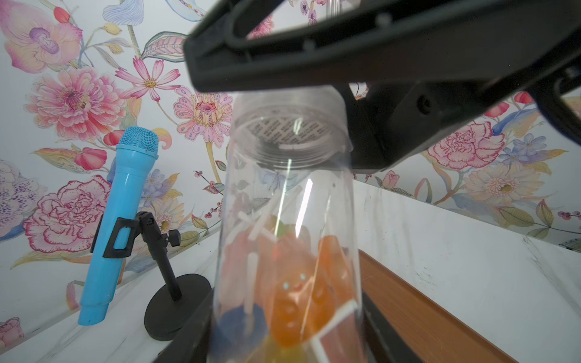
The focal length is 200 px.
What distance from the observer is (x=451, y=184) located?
604mm

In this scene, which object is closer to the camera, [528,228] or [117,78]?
[117,78]

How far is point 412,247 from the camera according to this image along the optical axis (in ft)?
1.497

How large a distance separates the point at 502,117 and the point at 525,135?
0.058 metres

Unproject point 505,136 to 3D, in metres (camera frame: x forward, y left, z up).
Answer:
(0.492, -0.529, 0.092)

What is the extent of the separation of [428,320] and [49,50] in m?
0.712

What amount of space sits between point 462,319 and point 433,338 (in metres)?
0.066

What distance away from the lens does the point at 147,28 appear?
0.387 m

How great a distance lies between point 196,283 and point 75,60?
1.370ft

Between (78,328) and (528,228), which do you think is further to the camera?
(528,228)

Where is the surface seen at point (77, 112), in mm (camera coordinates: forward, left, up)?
(350, 362, 105)

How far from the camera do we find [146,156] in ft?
0.913

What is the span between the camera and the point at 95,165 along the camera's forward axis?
38.1 centimetres

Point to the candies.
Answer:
[296, 282]

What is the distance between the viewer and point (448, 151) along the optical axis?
1.922ft

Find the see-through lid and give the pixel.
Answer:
[292, 125]

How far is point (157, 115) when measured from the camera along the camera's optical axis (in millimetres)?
430

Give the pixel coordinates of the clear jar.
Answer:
(289, 220)

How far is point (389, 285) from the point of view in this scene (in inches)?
14.77

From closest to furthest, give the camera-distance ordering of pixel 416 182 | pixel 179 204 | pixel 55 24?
pixel 55 24
pixel 179 204
pixel 416 182
